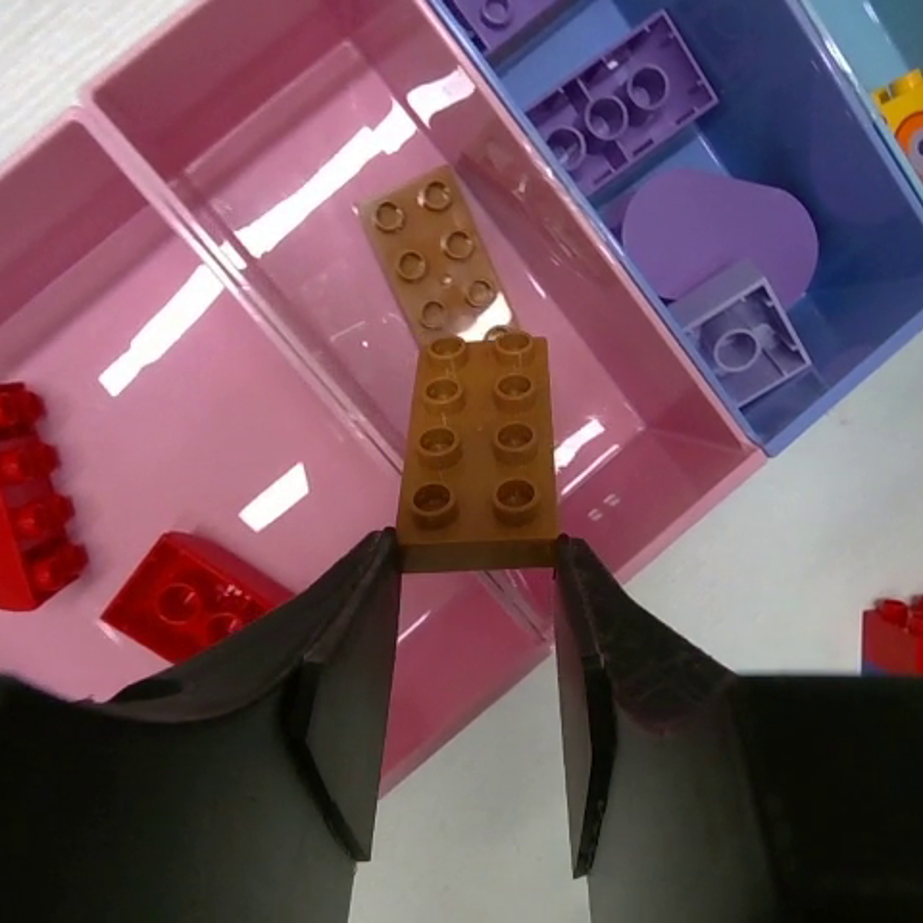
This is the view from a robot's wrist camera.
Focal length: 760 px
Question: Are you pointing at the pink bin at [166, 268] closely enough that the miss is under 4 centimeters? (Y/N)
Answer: N

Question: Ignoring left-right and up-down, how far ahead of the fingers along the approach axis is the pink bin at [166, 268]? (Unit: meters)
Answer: 0.112

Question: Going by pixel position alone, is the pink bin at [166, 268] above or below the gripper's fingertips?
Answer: above

